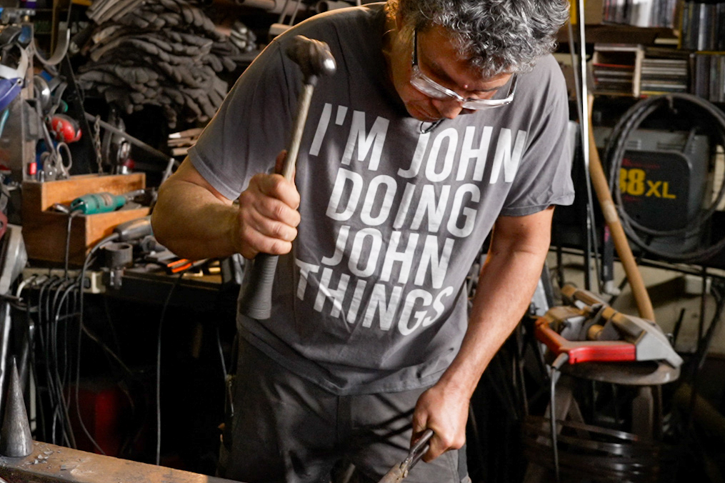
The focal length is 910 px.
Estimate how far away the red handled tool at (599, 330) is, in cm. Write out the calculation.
Edges: (551, 307), (677, 366)
Actual size across the view ≈ 36.1 cm
Size in the image = √((677 - 551)² + (366 - 307)²) = 139 px
Distance = focal length × actual size / size in the image = 910 × 36.1 / 139 = 236.3 cm
